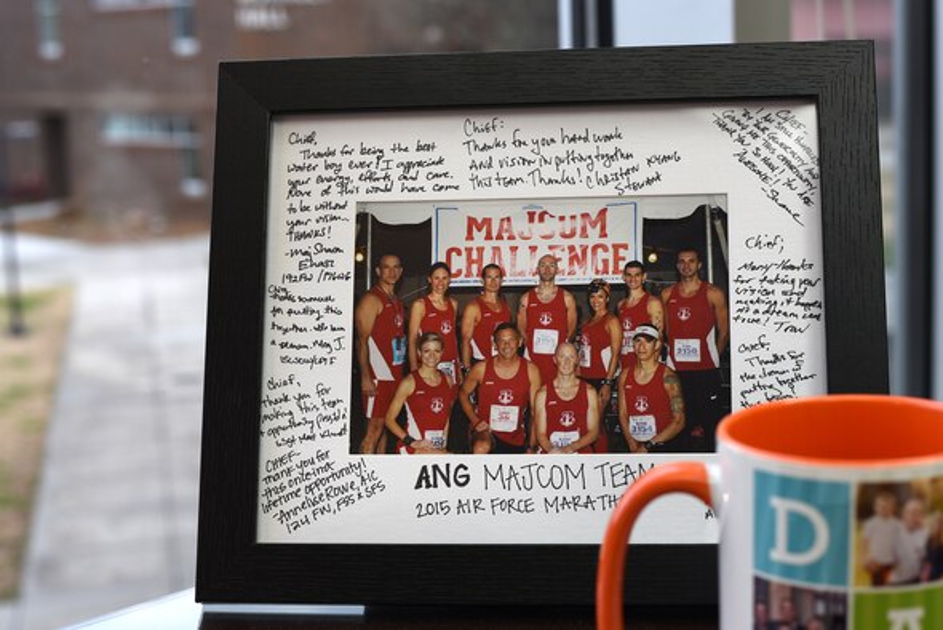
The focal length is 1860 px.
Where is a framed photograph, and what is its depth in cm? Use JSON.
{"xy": [518, 210], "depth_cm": 83.6}
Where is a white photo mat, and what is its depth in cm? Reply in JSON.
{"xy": [517, 173], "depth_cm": 83.6}
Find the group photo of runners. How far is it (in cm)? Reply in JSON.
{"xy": [542, 349], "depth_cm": 82.4}
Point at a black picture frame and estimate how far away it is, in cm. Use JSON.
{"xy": [499, 90], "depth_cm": 83.2}
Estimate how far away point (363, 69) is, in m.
0.838
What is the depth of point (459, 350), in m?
0.828
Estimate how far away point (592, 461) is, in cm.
81.3
